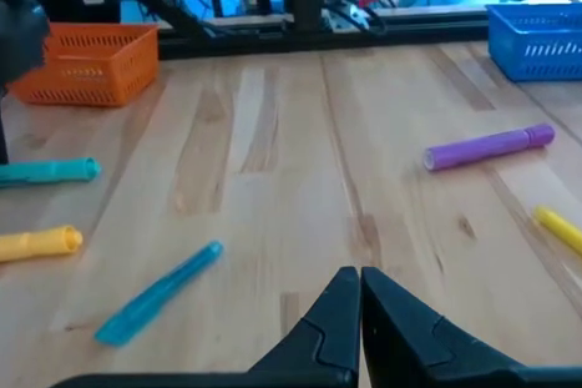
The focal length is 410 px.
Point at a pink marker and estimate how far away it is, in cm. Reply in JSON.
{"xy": [462, 152], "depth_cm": 32.5}
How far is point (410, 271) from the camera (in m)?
0.252
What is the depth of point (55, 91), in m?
0.428
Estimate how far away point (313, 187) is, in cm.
31.9
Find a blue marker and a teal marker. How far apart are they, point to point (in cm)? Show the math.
Blue marker: pixel (136, 315), depth ≈ 22.2 cm
Teal marker: pixel (18, 174), depth ≈ 32.3 cm
Gap across the image ≈ 16.9 cm
Depth gap = 32.3 - 22.2 = 10.1 cm
Distance = sqrt(gap across the image^2 + depth gap^2) = sqrt(16.9^2 + 10.1^2) = 19.7 cm
